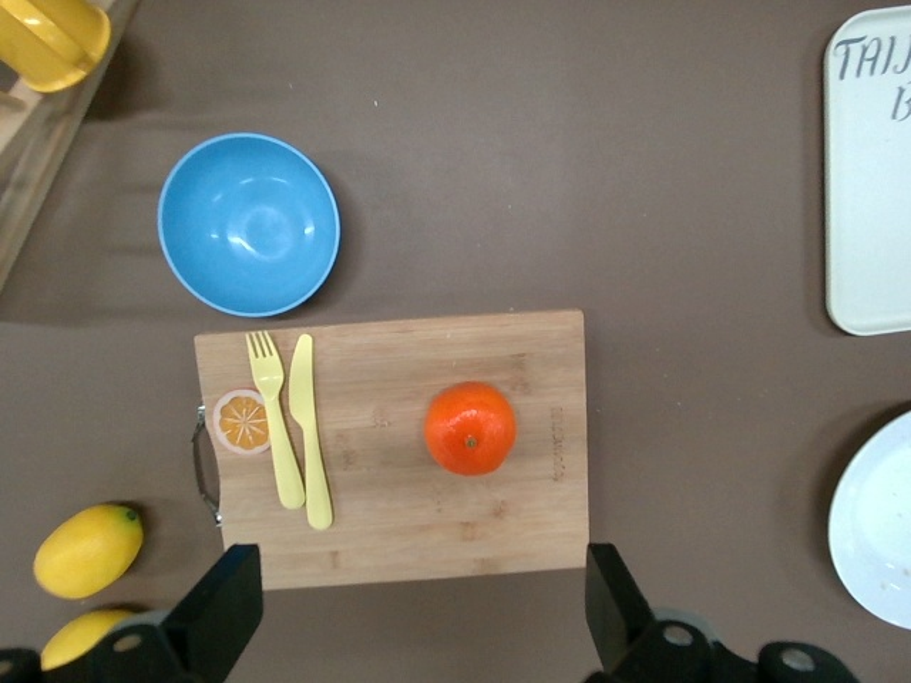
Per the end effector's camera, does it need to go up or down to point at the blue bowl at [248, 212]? up
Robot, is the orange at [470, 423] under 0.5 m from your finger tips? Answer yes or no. Yes
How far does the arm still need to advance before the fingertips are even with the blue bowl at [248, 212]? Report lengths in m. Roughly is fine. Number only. 0.30
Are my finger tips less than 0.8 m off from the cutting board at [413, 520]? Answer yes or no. Yes
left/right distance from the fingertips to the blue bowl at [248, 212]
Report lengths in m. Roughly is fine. 0.16 left
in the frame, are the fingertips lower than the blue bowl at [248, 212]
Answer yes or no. Yes
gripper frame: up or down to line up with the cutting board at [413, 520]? down
